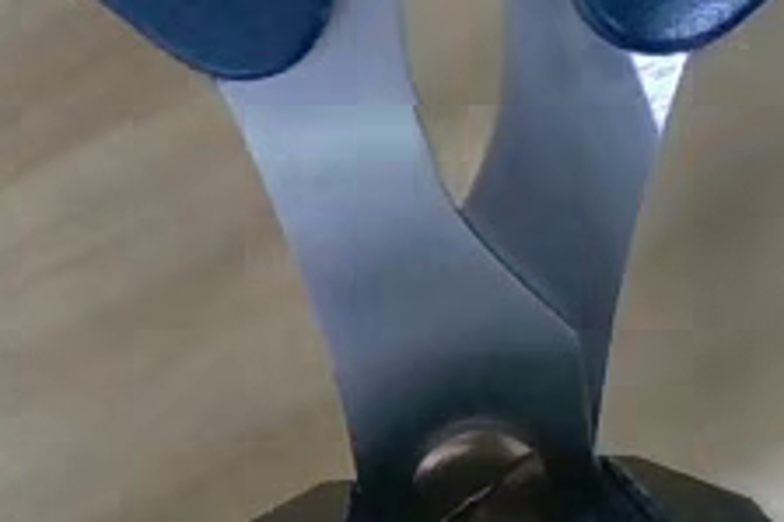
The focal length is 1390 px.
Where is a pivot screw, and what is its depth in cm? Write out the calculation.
Position in the image: (481, 495)
Edges: (411, 492), (558, 492)
Span in the image = 558 − 411 = 147 px
True span ≈ 1.0 cm
Distance = focal length × true span ÷ span in the image = 1390 × 1.0 ÷ 147 = 9.5 cm
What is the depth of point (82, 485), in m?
0.15
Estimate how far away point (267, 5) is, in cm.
8.2
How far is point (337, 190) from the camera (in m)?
0.09
